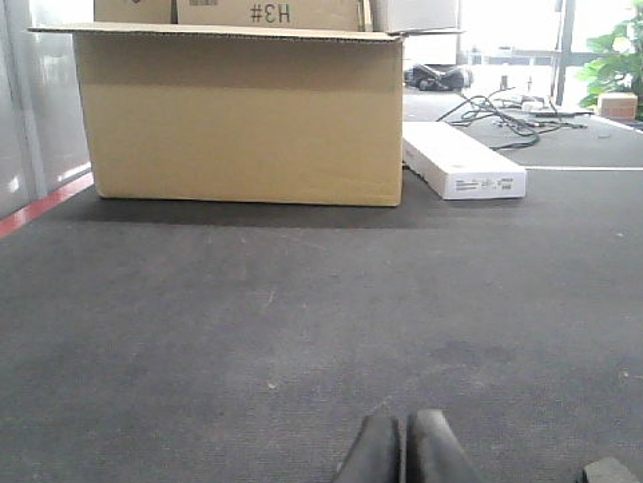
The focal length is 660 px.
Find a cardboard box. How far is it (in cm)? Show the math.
Position in the image: (201, 113)
Edges: (83, 109), (400, 119)
Apparent size = sqrt((400 - 83)^2 + (119 - 109)^2) = 317 px
Real size ≈ 44.8 cm
Depth = focal length * real size / apparent size = 660 * 44.8 / 317 = 93.3 cm
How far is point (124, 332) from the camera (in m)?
0.582
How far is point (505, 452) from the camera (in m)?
0.429
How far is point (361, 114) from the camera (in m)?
0.959
